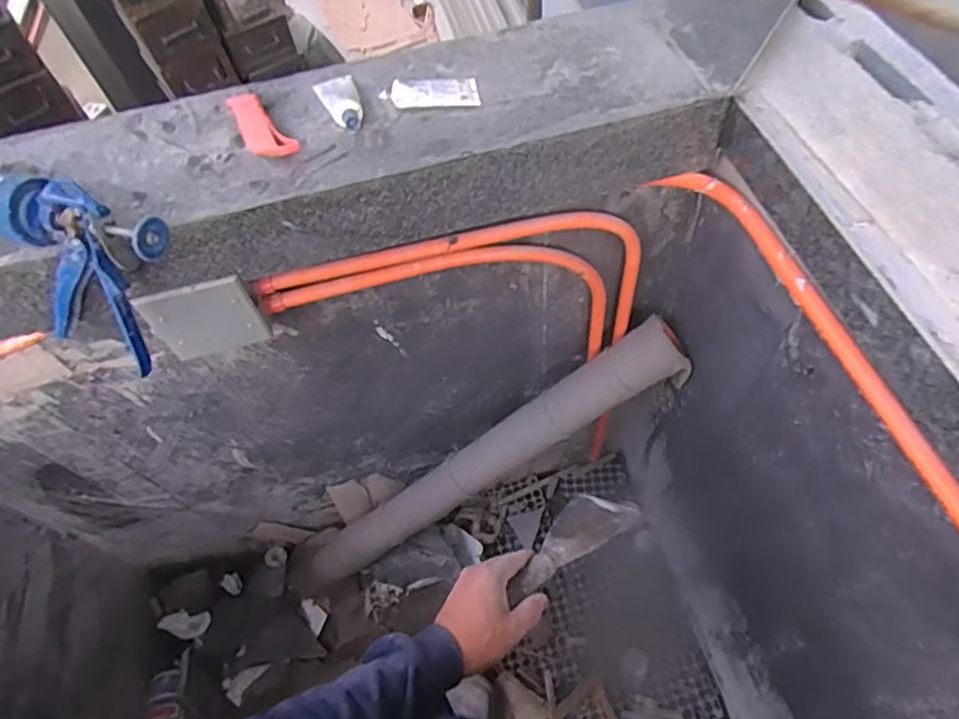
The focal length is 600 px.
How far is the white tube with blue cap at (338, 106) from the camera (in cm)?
65.8
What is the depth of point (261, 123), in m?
0.643
